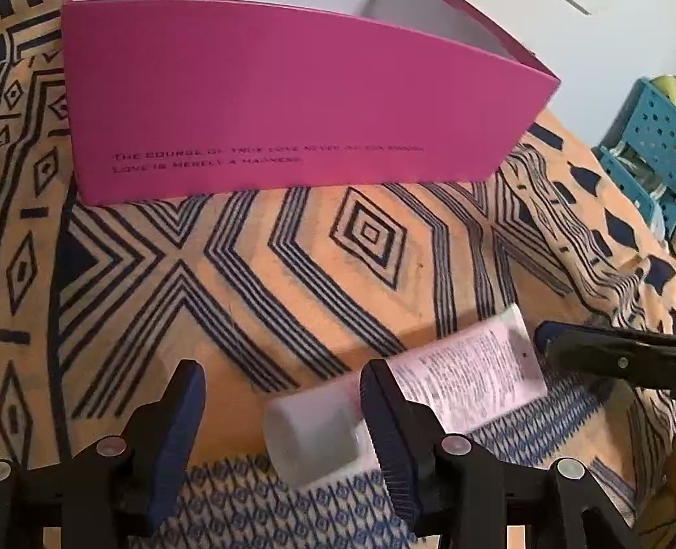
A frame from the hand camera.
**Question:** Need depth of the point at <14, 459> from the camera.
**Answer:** The camera's distance to the point at <14, 459> comes out to 0.095 m.

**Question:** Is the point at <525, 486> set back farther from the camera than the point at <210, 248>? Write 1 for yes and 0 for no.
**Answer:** 0

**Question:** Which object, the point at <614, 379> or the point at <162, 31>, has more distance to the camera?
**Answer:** Between the point at <614, 379> and the point at <162, 31>, the one lying at greater depth is the point at <614, 379>.

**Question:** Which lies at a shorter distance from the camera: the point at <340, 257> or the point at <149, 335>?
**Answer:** Between the point at <340, 257> and the point at <149, 335>, the lens is nearest to the point at <149, 335>.

